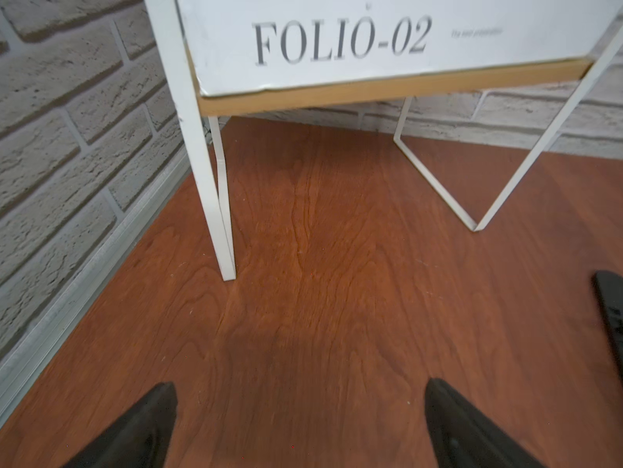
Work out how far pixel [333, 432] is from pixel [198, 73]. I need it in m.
0.229 metres
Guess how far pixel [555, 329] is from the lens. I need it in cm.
24.7 centimetres
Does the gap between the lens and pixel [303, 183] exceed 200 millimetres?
Yes
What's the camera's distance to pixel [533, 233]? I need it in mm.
325 millimetres
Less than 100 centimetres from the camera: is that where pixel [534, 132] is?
Yes
